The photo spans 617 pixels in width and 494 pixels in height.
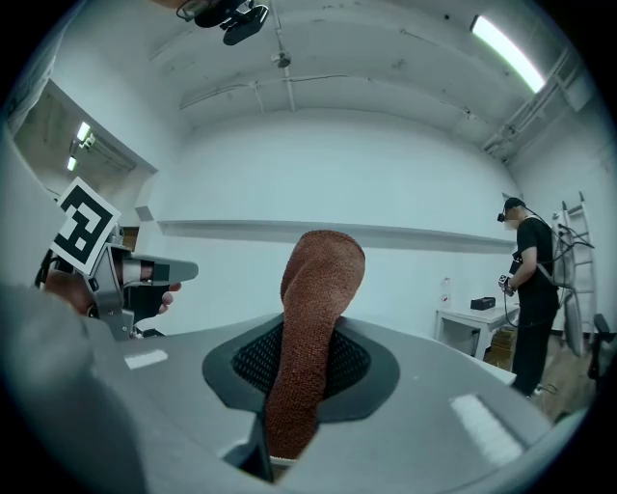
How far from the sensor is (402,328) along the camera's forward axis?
1.05 meters

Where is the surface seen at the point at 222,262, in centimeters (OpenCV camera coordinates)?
(-81.1, 18.5, 125.3)

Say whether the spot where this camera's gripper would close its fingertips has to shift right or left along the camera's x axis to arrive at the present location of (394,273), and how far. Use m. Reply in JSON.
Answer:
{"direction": "right", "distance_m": 0.763}

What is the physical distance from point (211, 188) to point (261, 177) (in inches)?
22.43

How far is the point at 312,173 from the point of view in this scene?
124.7 centimetres

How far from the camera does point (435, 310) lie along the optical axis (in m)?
1.05

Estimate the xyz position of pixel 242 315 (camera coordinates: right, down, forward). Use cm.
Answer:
(-58.1, 64.3, 114.7)

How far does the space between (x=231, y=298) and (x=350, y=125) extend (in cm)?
218.0

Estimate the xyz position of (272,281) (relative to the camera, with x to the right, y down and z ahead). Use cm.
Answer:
(-30.4, 32.2, 119.5)

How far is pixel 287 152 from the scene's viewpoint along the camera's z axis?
1.32 m

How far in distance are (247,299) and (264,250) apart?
46.3 centimetres

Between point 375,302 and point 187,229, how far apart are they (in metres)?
2.04

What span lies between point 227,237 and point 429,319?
82.05 inches

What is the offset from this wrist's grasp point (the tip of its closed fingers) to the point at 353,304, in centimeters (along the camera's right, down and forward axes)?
(38.2, 45.3, 101.8)

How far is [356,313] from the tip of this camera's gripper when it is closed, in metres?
1.20

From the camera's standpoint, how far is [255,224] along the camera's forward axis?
4.202 ft

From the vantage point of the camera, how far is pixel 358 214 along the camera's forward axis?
1135 millimetres

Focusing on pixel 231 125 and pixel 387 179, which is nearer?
pixel 387 179

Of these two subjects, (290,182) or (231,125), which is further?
(231,125)

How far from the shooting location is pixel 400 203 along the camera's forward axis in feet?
3.72

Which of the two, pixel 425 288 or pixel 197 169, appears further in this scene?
pixel 197 169

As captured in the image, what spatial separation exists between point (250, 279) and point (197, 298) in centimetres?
64.8

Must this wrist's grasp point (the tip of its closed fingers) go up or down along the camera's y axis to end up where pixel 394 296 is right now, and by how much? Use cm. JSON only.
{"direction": "down", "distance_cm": 40.8}

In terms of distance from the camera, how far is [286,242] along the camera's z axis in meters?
1.25

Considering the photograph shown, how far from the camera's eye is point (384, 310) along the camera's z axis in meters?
1.09
